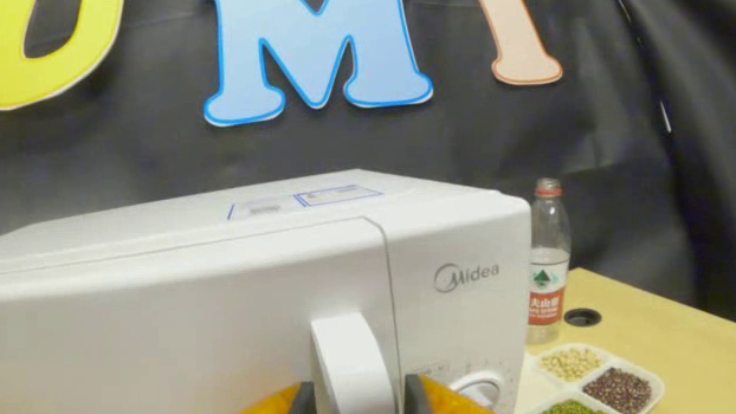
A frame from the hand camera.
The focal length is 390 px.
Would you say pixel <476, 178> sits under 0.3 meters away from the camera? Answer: No
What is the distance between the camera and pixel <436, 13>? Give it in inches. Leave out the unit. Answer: 23.8
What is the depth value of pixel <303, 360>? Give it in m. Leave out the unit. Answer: 0.140
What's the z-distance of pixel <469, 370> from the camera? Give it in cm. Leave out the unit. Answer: 17.1
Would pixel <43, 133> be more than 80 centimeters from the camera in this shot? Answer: No
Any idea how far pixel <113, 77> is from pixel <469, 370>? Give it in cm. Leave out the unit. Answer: 57.9
